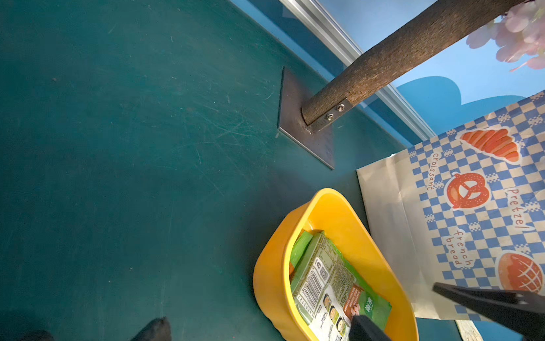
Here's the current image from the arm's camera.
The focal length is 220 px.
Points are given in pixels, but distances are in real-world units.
Q: Kindly provide the distance between point (x=67, y=92) and point (x=209, y=118).
A: Going straight from point (x=67, y=92) to point (x=209, y=118) covers 0.122m.
Q: How far from the camera would you say point (x=169, y=20) is?
A: Measured from the camera, point (x=169, y=20) is 0.266m away.
Q: Depth to point (x=513, y=273), please.
A: The camera sees point (x=513, y=273) at a depth of 0.280m.
